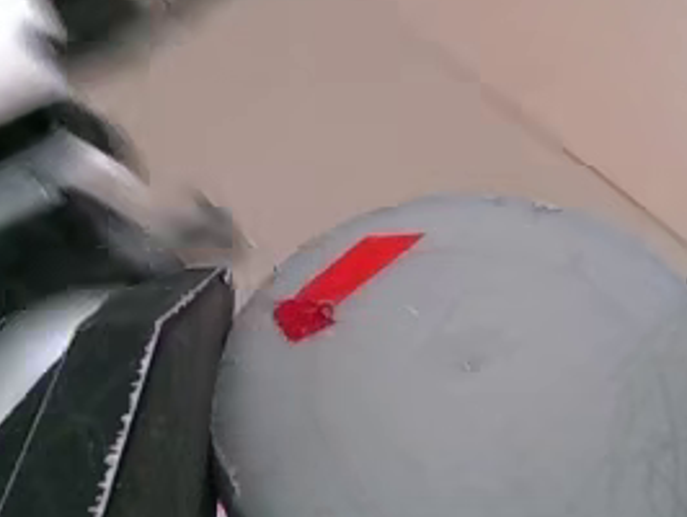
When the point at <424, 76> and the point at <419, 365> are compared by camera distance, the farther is the point at <424, 76>.
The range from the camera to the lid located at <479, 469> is 3.2 inches.
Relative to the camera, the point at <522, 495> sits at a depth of 3.2 inches.
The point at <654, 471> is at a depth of 3.2 inches.
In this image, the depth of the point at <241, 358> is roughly 3.8 inches.
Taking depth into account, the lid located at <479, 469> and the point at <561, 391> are 0.4 inches apart.
